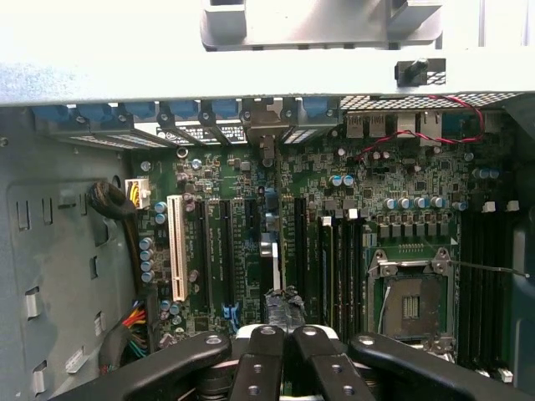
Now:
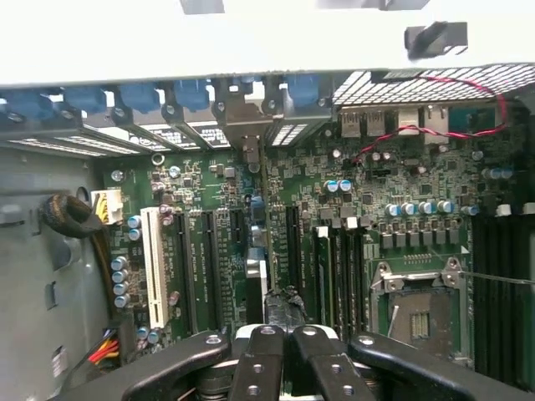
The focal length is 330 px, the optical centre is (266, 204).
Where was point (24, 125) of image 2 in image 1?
[86, 126]
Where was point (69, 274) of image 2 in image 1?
[107, 250]
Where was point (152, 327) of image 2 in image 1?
[174, 299]
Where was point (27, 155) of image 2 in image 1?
[78, 148]
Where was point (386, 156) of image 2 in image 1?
[386, 155]
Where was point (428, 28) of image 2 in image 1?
[414, 64]
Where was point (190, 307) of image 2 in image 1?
[207, 283]
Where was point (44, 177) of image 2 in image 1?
[89, 167]
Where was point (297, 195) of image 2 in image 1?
[305, 187]
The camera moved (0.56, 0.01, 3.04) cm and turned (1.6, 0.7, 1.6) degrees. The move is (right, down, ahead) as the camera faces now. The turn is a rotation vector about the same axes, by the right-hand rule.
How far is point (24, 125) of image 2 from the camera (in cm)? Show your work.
Match in image 1: (86, 126)
Lens distortion: small
Without the rotation = (86, 126) rotated by (-1.6, -0.7, -1.6) degrees = (80, 140)
Disparity in x = 80 - 24 = 56 px
Pixels from centre = 80 - 266 = -186 px
Depth = (focal length * move right - pixels from centre * move ahead) / disparity = (330 * 0.56 - (-186) * 3.04) / 56 = (184.8 - (-565.44)) / 56 = 750.24 / 56 = 13.4 cm
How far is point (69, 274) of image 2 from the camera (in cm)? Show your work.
Match in image 1: (107, 250)
Lens distortion: small
Without the rotation = (107, 250) rotated by (-1.6, -0.7, -1.6) degrees = (103, 264)
Disparity in x = 103 - 69 = 34 px
Pixels from centre = 103 - 266 = -163 px
Depth = (focal length * move right - pixels from centre * move ahead) / disparity = (330 * 0.56 - (-163) * 3.04) / 34 = (184.8 - (-495.52)) / 34 = 680.32 / 34 = 20.0 cm
